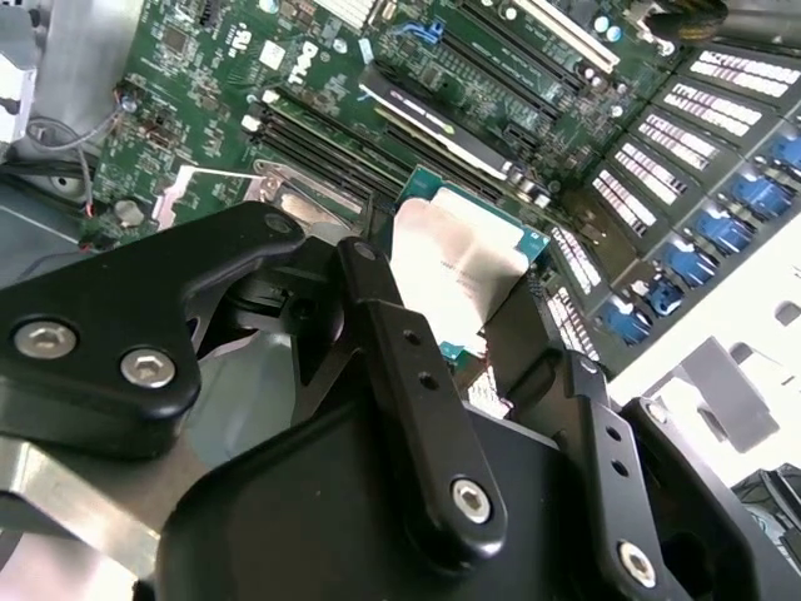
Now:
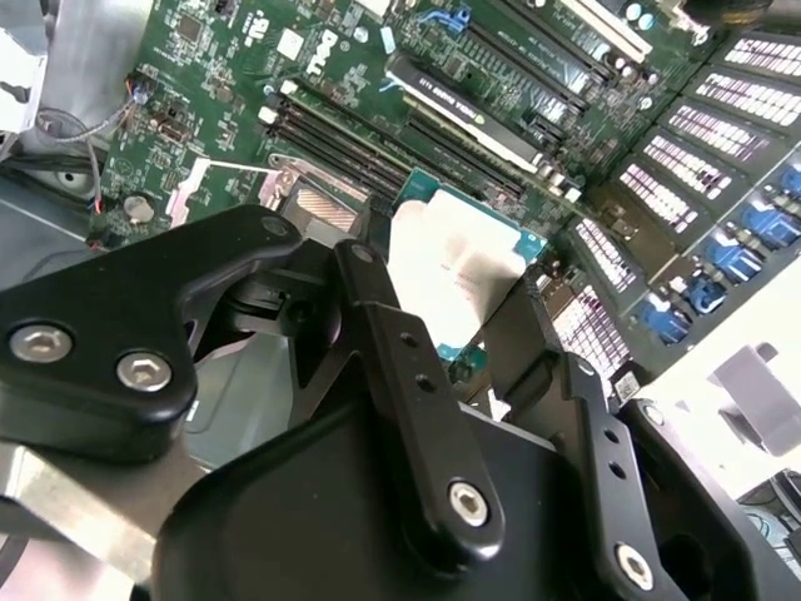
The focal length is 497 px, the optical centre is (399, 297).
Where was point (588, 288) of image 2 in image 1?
[562, 290]
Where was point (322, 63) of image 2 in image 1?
[303, 73]
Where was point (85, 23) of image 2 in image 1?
[76, 34]
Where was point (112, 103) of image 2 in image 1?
[101, 111]
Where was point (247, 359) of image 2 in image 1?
[233, 362]
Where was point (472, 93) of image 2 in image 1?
[447, 102]
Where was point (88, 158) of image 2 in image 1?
[79, 163]
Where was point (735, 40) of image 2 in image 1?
[699, 52]
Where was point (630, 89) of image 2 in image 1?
[601, 98]
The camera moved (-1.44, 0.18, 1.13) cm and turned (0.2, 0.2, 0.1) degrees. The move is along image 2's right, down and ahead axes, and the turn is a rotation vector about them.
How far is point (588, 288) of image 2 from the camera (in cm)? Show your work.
Same point in image 1: (562, 290)
Lens distortion: small
With the camera's turn undone = (562, 290) rotated by (-0.2, -0.2, -0.1) degrees = (560, 291)
Disparity in x = 560 - 588 = -28 px
Pixels from centre = 560 - 399 = 161 px
Depth = (focal length * move right - pixels from centre * move ahead) / disparity = (497 * (-1.44) - 161 * 1.13) / (-28) = (-715.68 - 181.93) / (-28) = -897.61 / (-28) = 32.1 cm
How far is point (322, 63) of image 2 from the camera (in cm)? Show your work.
Same point in image 1: (303, 73)
Lens distortion: small
With the camera's turn undone = (303, 73) rotated by (-0.2, -0.2, -0.1) degrees = (301, 75)
Disparity in x = 301 - 322 = -21 px
Pixels from centre = 301 - 399 = -98 px
Depth = (focal length * move right - pixels from centre * move ahead) / disparity = (497 * (-1.44) - (-98) * 1.13) / (-21) = (-715.68 - (-110.74)) / (-21) = -604.94 / (-21) = 28.8 cm
